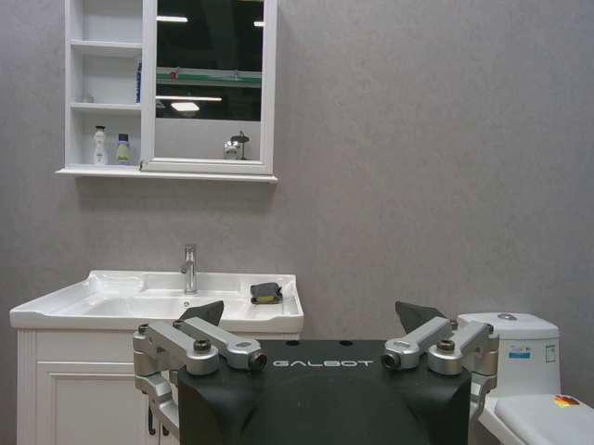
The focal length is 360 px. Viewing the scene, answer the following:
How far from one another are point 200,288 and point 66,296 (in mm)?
444

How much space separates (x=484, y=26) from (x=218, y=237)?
1.353 m

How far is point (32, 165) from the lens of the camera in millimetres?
1371

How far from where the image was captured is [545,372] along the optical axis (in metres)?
1.332

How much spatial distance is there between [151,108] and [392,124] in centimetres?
90.7

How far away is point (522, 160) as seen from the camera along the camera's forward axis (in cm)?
145.1

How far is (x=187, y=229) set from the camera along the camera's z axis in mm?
1409

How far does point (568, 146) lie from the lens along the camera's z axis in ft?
4.781

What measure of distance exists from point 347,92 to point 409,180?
1.400 ft

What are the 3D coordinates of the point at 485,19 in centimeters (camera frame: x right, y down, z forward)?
(77.3, -82.4, 142.0)

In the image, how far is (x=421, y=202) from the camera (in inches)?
56.81

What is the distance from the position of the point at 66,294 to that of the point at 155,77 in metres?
0.802

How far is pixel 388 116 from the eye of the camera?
1.423 m

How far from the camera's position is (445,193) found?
1445 mm

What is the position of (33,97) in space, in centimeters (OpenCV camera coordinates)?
(-98.1, -48.6, 135.9)

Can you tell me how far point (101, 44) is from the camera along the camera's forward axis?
1282mm

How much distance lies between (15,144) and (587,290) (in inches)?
93.17

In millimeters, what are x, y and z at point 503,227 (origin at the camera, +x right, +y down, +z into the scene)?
(864, 10, 1461)
